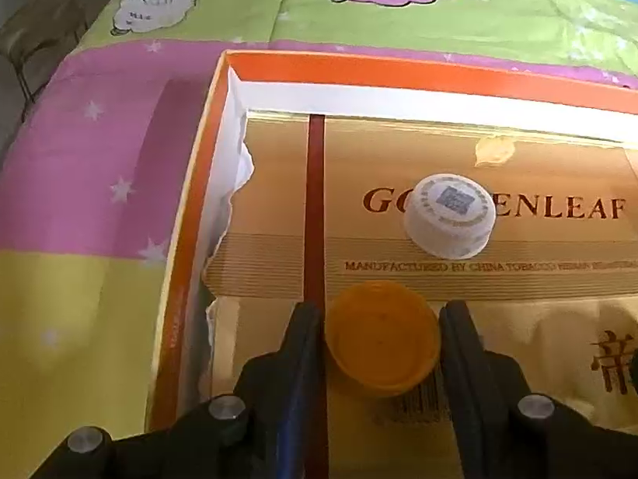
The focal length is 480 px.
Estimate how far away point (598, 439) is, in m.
0.069
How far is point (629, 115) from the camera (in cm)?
20.5
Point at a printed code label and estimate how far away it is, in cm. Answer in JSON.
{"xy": [456, 201], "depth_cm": 16.0}
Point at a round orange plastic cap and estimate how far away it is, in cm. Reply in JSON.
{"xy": [383, 346], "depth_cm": 11.6}
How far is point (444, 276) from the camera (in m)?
0.155
